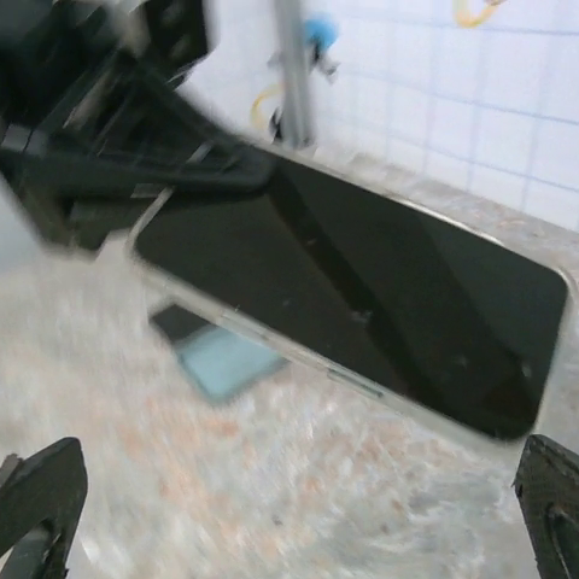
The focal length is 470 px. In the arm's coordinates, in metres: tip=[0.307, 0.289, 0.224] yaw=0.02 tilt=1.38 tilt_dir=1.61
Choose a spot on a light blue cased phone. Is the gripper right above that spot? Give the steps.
Light blue cased phone: at (218, 361)
Going straight down, the gripper lands: below the picture
Error right in the picture ≈ -0.098 m
Error up in the picture ≈ 0.242 m
Picture right, in the arm's axes = (cos(yaw), sin(yaw)) = (cos(0.02), sin(0.02)) = (1.000, 0.020)
Picture up, in the arm's axes = (-sin(yaw), cos(yaw)) = (-0.020, 1.000)
Move = error right * picture right + error up * picture up = -0.098 * (1.000, 0.020) + 0.242 * (-0.020, 1.000) = (-0.103, 0.240) m
New position = tip + move = (0.307, 0.289) + (-0.103, 0.240) = (0.204, 0.529) m
Length of the move = sqrt((-0.103)^2 + 0.240^2) = 0.261 m
Lined up (within 0.02 m)? 0.261 >= 0.02, so no
